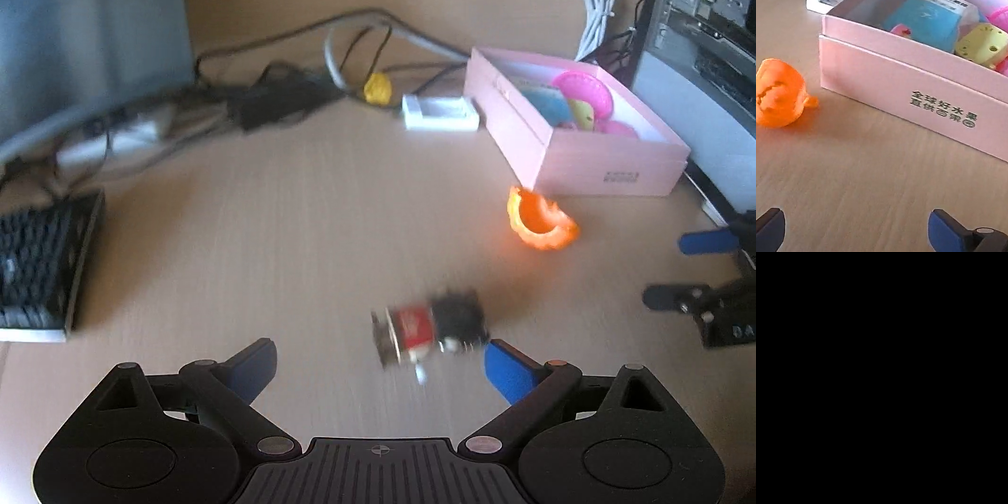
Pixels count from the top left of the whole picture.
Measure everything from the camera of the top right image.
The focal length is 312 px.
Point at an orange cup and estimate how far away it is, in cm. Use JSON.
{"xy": [777, 93], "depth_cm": 20.8}
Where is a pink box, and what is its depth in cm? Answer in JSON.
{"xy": [949, 106], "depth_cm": 20.6}
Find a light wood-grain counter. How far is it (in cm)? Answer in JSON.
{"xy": [851, 158], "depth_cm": 21.5}
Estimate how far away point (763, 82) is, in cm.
20.8
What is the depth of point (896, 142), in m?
0.225
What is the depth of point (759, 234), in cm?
9.5
